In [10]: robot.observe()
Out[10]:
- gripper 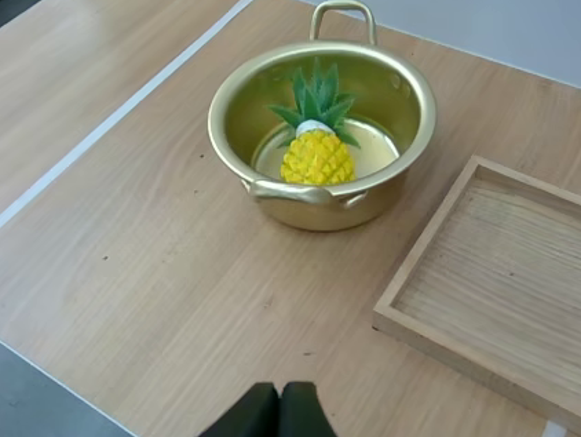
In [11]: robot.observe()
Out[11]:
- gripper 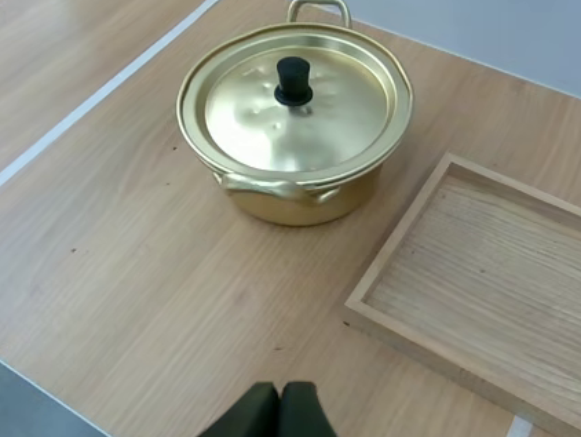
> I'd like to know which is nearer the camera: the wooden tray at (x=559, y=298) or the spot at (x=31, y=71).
the wooden tray at (x=559, y=298)
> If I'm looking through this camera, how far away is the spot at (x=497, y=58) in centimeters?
approximately 50.3 centimeters
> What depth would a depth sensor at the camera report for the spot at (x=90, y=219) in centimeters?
approximately 43.5 centimeters
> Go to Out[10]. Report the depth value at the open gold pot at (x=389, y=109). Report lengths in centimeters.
approximately 44.4 centimeters
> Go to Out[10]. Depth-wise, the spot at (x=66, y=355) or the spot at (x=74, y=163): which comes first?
the spot at (x=66, y=355)
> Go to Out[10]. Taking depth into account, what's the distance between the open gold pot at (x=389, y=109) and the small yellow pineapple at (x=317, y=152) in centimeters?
approximately 9.7 centimeters
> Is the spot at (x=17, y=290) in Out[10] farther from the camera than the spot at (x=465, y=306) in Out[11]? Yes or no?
yes
